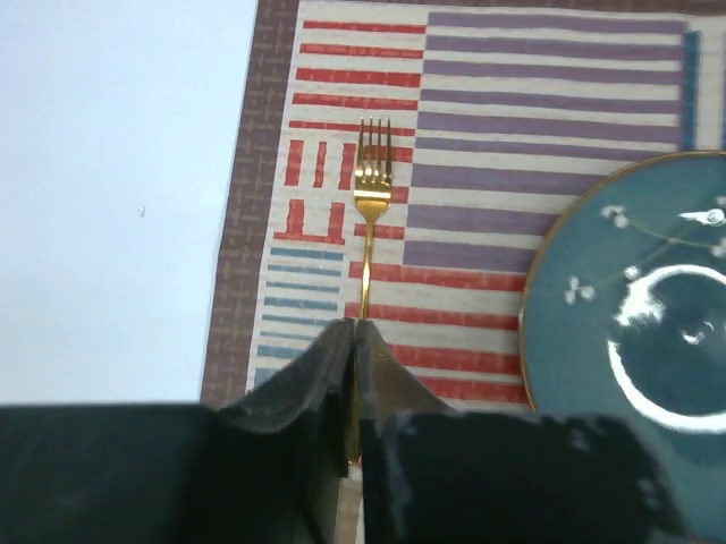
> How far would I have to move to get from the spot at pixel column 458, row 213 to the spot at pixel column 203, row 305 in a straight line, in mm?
174 mm
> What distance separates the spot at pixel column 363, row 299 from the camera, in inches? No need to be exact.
Roughly 11 in.
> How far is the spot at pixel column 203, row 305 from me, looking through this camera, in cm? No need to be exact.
Its depth is about 29 cm.
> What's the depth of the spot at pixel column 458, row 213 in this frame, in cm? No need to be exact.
About 28 cm.
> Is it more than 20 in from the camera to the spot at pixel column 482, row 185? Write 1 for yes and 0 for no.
0
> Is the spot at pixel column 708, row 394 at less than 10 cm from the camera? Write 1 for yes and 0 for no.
0
